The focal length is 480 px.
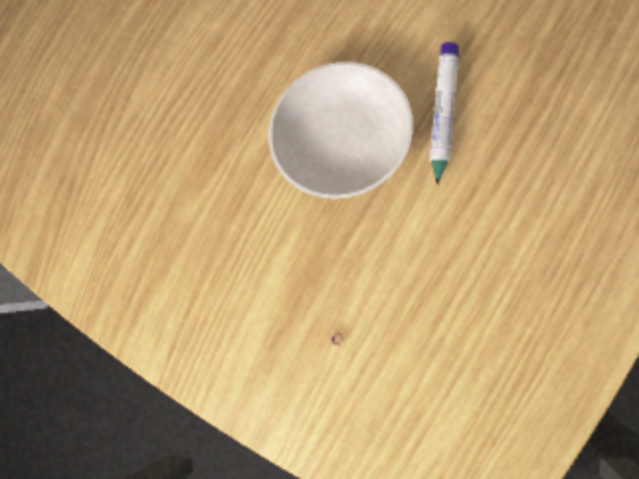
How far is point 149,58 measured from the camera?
0.466 metres

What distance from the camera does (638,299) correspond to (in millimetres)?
346

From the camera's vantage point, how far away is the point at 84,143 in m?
0.475

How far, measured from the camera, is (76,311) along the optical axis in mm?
461

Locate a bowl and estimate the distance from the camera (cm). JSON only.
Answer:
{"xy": [341, 129], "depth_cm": 41.0}

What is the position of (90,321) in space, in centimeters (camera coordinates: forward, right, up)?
(45.6, -24.1, -7.4)

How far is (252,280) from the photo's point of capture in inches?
16.54

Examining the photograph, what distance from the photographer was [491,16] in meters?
0.395

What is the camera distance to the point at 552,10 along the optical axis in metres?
0.384

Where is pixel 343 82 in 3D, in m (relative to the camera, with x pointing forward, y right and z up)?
(0.405, 0.017, 0.138)

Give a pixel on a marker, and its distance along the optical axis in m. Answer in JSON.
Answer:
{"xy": [444, 107], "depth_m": 0.381}

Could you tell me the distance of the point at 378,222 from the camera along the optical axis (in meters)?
0.400
